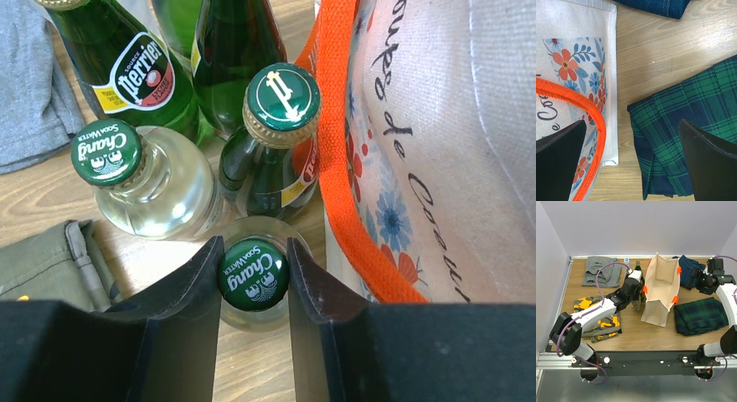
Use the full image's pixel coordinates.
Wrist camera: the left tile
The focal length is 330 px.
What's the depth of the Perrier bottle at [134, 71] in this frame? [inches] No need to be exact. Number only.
7
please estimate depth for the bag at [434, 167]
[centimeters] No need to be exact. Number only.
10
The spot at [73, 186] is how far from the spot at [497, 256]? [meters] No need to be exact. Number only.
0.31
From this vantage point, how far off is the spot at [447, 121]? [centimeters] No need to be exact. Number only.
8
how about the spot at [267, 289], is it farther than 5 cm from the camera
yes
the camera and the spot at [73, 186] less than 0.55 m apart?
yes
